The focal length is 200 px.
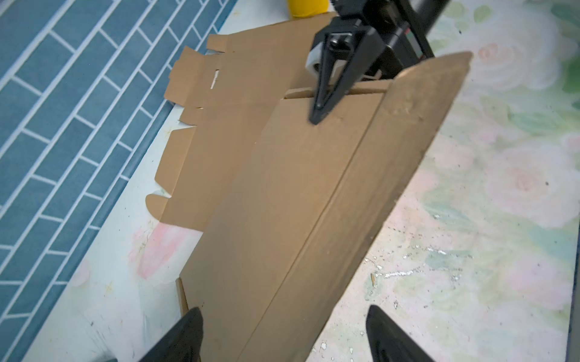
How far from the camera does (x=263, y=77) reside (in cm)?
44.7

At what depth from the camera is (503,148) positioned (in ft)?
0.852

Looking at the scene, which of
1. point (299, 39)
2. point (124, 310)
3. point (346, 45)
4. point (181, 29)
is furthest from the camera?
point (181, 29)

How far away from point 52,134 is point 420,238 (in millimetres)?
629

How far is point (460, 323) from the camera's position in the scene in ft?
0.713

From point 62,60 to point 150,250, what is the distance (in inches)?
13.86

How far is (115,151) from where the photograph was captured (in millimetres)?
469

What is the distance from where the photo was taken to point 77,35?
1.208 ft

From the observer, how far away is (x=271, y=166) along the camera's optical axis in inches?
9.25

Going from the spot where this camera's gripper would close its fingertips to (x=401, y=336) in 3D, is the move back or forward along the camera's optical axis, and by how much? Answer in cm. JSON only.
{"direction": "back", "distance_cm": 2.2}

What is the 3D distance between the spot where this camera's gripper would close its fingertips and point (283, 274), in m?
0.068

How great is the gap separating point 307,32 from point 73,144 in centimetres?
52.8

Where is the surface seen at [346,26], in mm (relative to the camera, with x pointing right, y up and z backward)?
(57, 141, -180)

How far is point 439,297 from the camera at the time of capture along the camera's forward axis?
0.230m

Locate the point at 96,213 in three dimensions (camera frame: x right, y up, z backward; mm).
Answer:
(-429, -32, -471)

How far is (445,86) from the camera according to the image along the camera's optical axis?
121 millimetres

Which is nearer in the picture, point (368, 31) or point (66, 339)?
point (368, 31)

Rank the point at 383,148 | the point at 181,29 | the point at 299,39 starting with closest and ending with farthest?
the point at 383,148 → the point at 299,39 → the point at 181,29

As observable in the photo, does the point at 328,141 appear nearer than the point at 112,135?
Yes

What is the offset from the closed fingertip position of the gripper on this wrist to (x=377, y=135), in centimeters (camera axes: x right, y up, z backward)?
(7.0, 9.2, -5.2)

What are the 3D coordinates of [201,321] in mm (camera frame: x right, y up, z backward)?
(-36, -52, -91)

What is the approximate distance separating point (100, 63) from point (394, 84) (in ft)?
1.765

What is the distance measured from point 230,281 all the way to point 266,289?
59 millimetres

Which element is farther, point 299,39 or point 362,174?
point 299,39

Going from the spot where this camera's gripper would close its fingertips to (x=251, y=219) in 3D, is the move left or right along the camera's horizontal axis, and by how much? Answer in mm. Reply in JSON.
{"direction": "left", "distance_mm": 33}

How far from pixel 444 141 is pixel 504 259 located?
5.94 inches

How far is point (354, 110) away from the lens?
17.3 cm
